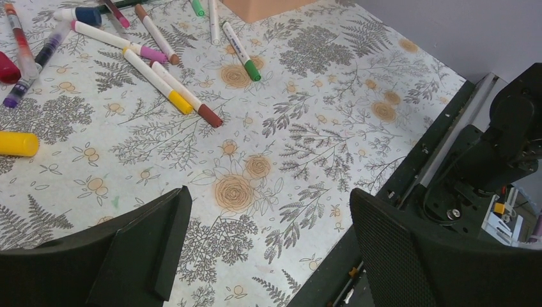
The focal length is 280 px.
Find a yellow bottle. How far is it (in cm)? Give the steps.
Location: (19, 143)
Opposite edges: (18, 156), (19, 132)
Span in pixels = sqrt((19 - 18)**2 + (156 - 132)**2) = 24 px
Physical span ~ 2.1 cm
Distance = focal length * physical span / span in pixels = 280 * 2.1 / 24 = 24.5 cm
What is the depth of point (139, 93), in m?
0.32
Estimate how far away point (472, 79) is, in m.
0.57
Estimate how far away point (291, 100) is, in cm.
37.2
